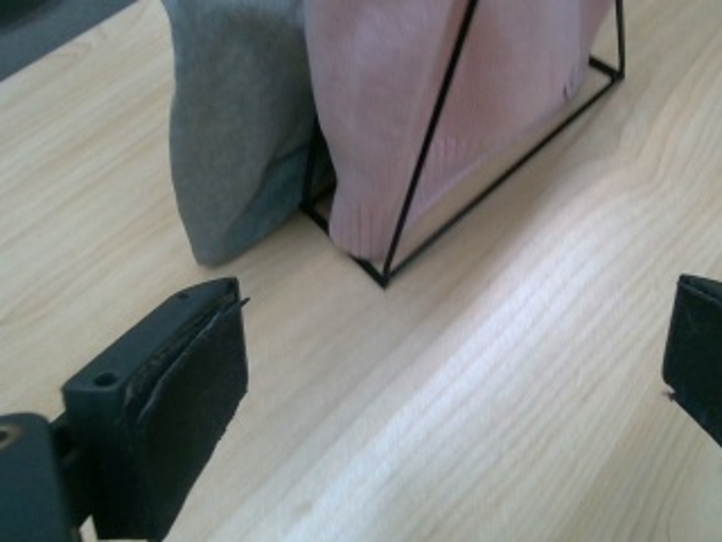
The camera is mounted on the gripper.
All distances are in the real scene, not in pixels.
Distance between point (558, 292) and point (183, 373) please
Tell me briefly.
Around 188 mm, point to point.

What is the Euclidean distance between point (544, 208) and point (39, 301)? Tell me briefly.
267 mm

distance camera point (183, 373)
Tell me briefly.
It's 76 mm away.

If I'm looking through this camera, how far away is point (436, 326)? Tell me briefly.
The camera is 225 mm from point (436, 326).

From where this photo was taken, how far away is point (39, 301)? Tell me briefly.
269 mm or so.

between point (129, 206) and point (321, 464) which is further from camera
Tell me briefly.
Point (129, 206) is the more distant one.

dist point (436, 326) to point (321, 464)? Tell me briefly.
Approximately 78 mm.

